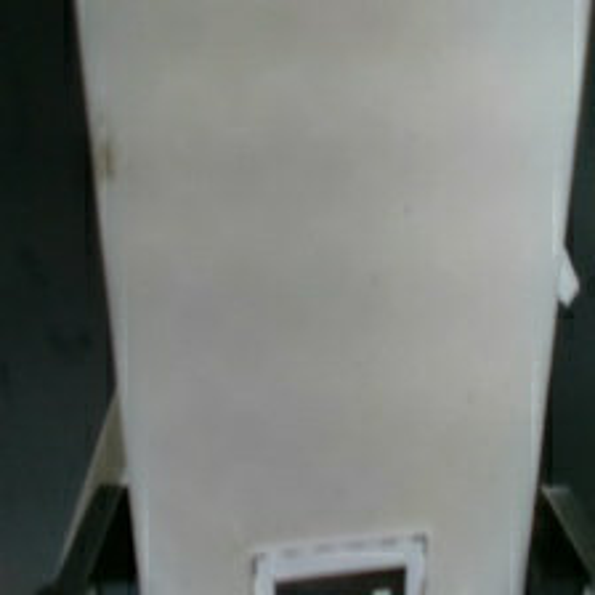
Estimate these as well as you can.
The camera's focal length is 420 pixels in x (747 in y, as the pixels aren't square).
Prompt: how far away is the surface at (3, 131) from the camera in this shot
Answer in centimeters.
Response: 18.5 cm.

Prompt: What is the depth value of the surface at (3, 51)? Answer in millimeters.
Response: About 179 mm.

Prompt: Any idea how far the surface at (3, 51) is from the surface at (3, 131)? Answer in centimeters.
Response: It comes to 1.9 cm.

